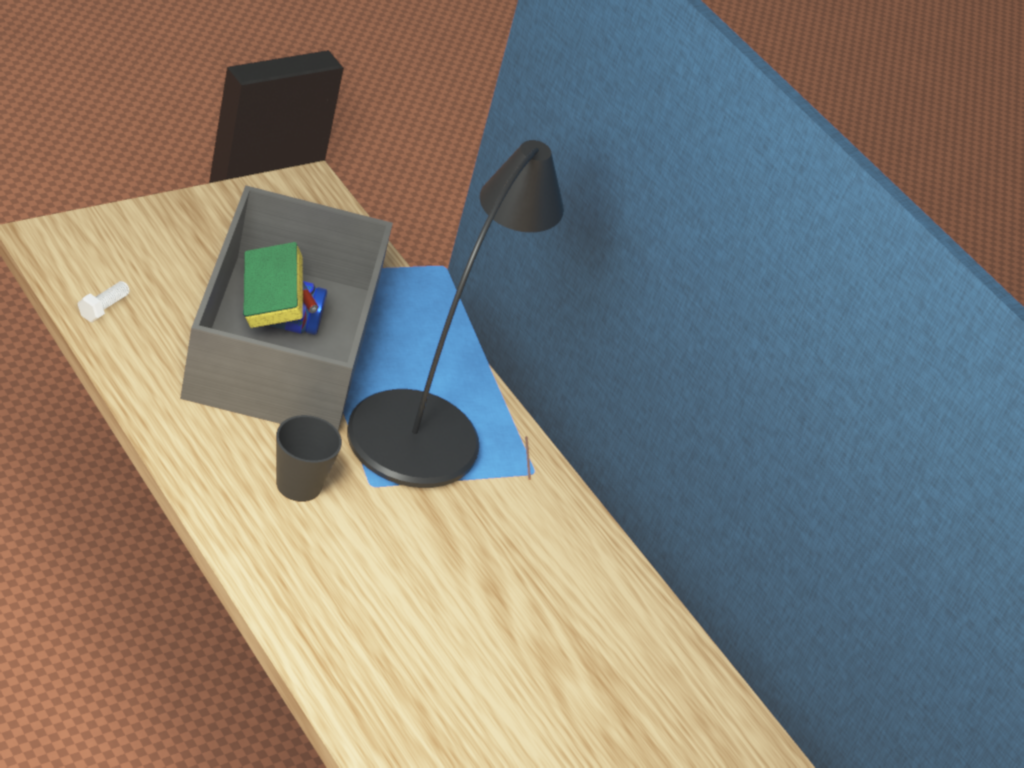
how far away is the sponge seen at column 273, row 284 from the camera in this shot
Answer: 8.5 ft
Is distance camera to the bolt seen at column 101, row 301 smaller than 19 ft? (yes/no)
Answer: Yes
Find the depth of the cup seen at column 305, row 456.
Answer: 8.2 ft
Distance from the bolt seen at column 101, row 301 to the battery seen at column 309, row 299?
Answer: 0.9 ft
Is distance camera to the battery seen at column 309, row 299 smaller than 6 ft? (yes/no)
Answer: No
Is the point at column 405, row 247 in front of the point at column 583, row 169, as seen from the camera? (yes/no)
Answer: No
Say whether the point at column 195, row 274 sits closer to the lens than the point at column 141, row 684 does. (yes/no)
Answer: Yes
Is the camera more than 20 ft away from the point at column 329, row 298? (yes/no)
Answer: No
